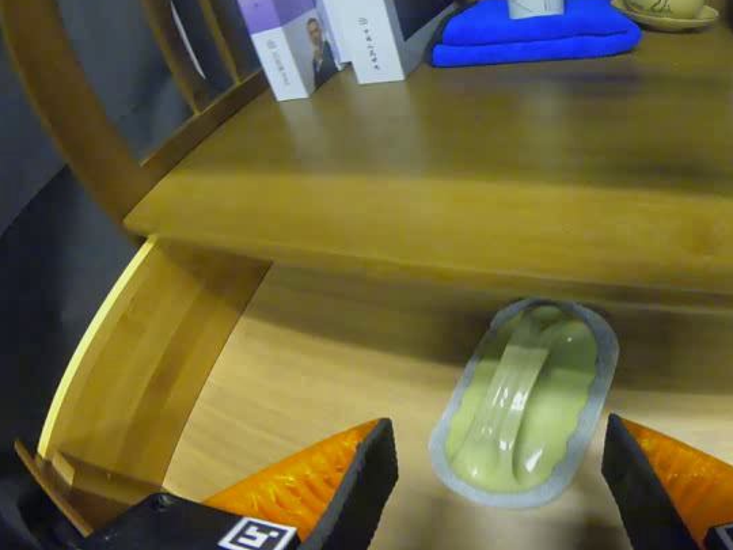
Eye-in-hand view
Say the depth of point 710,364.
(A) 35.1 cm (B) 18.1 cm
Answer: B
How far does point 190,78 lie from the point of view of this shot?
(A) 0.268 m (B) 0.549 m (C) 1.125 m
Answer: A
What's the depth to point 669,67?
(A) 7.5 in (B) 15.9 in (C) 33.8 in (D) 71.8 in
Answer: A
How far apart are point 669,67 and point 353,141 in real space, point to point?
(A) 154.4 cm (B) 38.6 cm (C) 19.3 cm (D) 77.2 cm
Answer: C
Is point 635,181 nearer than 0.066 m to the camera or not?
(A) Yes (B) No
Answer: B
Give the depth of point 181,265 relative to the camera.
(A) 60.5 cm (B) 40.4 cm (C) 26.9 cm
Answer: C
